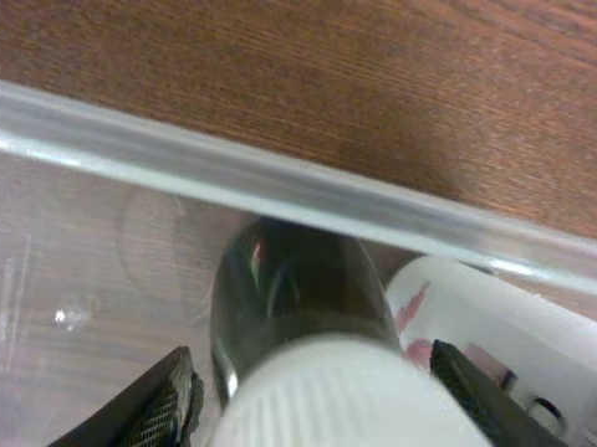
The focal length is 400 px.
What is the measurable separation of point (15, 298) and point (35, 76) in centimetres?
7.5

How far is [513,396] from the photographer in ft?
0.251

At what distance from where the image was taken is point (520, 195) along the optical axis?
151mm

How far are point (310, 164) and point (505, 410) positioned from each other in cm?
9.5

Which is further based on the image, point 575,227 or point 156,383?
point 575,227

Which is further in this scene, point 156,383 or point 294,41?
point 294,41

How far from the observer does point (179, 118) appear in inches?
5.21

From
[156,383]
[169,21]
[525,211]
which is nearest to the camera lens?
[156,383]

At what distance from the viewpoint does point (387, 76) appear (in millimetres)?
138

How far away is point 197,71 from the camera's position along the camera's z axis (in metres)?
0.130

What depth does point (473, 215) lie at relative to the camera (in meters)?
0.150

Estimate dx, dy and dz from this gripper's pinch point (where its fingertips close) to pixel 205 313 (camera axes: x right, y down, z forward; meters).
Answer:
(-0.033, -0.002, 0.050)

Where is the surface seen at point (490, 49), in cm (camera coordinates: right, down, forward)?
(6.7, -6.1, 14.0)

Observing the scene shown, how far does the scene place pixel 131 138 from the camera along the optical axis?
0.131m

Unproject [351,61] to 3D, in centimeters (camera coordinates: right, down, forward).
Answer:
(1.8, -5.5, 13.6)

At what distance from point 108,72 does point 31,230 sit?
0.058 metres

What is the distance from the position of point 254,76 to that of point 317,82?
0.070 feet

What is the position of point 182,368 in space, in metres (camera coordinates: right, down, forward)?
(-0.024, 0.031, 0.085)

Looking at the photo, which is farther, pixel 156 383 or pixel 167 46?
pixel 167 46

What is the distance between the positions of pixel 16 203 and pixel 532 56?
18.4 centimetres

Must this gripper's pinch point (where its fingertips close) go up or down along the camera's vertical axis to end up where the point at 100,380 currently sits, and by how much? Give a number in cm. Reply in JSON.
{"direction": "down", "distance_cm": 2.3}

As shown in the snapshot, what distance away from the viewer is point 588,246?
0.157 meters

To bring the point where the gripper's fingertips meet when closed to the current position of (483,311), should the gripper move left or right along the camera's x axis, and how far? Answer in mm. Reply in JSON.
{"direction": "right", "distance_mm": 44}

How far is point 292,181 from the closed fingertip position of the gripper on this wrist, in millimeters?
66

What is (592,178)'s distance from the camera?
15.3cm

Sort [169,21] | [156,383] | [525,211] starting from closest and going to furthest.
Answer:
1. [156,383]
2. [169,21]
3. [525,211]

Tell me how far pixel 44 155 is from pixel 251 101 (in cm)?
7.0
